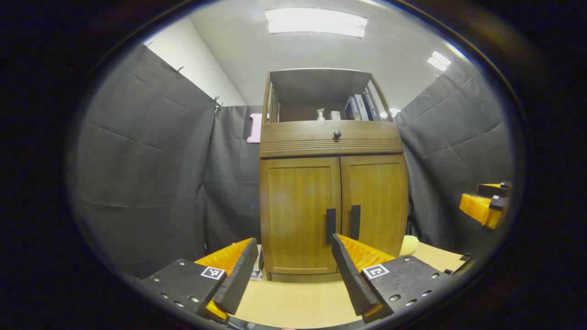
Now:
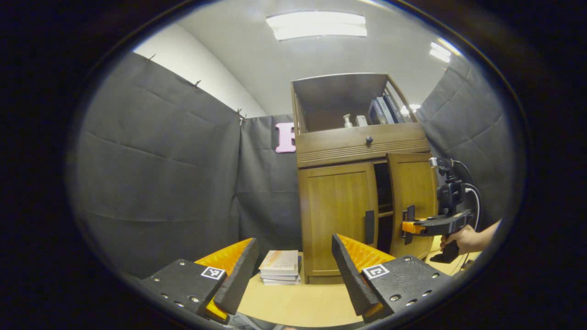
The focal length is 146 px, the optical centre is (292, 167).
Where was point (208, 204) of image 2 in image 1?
[175, 191]
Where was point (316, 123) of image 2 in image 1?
[290, 116]
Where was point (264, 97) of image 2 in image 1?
[245, 88]
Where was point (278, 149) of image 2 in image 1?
[249, 139]
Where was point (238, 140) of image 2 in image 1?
[210, 127]
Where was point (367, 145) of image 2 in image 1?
[335, 140]
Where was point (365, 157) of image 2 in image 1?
[331, 152]
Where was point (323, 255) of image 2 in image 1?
[282, 252]
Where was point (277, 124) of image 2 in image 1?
[251, 114]
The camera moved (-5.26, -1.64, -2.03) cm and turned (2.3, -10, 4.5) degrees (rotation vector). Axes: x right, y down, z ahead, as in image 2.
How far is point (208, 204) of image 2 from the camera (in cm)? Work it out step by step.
Same point in image 1: (175, 191)
Lens distortion: too large to triangulate
Depth by eye ≈ 93.5 cm
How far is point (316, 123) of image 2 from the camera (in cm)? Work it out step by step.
Same point in image 1: (290, 116)
Lens distortion: too large to triangulate
Depth by eye ≈ 101.0 cm
